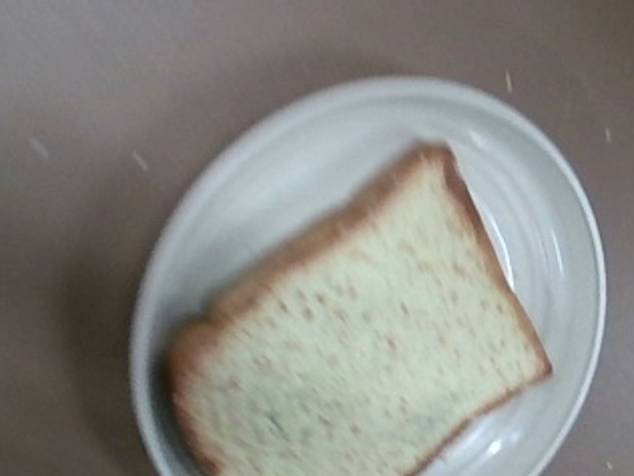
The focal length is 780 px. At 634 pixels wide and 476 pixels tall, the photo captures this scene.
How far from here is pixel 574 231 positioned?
12.82 inches

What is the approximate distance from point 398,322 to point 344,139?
0.072 metres

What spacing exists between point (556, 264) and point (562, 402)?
64mm

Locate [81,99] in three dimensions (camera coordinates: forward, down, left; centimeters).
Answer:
(26.3, -4.7, 8.0)

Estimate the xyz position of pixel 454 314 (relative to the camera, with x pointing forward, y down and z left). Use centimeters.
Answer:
(30.7, 3.0, -5.4)

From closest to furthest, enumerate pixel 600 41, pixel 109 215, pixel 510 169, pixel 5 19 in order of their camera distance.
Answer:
1. pixel 5 19
2. pixel 109 215
3. pixel 510 169
4. pixel 600 41

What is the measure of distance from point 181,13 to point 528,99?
0.147 metres

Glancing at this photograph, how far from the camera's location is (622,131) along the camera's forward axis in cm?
34.6

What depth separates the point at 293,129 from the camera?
10.71 inches

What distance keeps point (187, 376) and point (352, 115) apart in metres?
0.110

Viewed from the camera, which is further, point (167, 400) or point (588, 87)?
point (588, 87)

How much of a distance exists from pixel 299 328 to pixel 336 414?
0.131 ft

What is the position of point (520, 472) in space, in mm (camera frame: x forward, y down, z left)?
(343, 104, -90)

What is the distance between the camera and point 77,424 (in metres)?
0.287

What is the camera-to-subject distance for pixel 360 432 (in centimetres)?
30.3

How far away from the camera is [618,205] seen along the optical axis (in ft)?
1.161

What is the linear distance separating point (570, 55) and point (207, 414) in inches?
8.19

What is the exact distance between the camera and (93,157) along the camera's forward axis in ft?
0.881

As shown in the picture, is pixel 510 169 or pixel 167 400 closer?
pixel 167 400

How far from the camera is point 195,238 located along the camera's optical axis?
0.274 m

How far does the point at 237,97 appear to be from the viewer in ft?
0.926

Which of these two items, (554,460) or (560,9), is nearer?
(560,9)

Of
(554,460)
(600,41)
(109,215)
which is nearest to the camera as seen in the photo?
(109,215)
